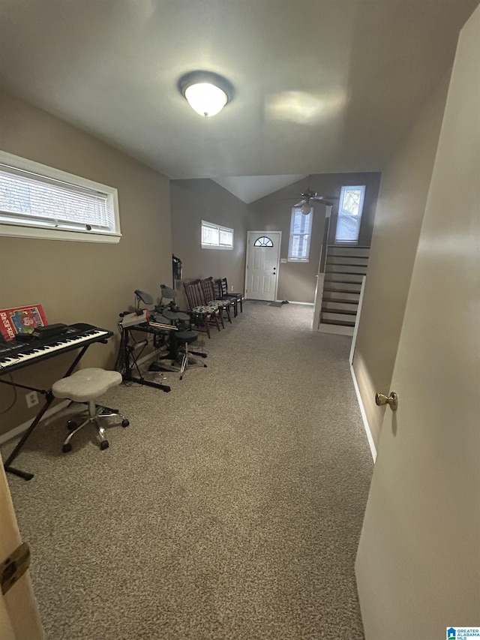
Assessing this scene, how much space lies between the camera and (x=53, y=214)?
2.14m

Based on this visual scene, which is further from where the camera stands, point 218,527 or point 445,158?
point 218,527

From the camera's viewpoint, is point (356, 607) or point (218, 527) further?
point (218, 527)

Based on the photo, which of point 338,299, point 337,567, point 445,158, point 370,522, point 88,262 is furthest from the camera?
point 338,299

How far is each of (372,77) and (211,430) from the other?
2635 mm

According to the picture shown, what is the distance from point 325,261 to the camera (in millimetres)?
5418

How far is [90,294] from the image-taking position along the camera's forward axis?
2.54 m

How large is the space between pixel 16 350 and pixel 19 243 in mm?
833

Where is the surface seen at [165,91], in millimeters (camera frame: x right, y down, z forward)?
(-485, -1487, 1646)

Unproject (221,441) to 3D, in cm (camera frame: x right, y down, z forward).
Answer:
(-15, 97, 203)

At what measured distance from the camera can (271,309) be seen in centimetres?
685

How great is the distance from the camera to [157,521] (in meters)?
1.40

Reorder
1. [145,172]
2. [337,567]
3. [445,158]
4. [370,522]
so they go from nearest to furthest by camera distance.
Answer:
[445,158] < [370,522] < [337,567] < [145,172]

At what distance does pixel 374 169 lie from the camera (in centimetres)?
289

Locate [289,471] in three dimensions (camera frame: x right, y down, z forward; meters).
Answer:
(0.34, 1.06, 1.77)

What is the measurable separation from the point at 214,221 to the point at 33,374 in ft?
14.2

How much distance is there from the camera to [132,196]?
2.93m

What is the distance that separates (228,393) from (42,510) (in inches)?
65.5

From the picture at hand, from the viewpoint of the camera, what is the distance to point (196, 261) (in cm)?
486

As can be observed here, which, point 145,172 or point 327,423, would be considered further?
point 145,172

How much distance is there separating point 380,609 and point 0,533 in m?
1.17

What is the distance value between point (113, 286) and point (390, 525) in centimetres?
295

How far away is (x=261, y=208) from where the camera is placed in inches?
296
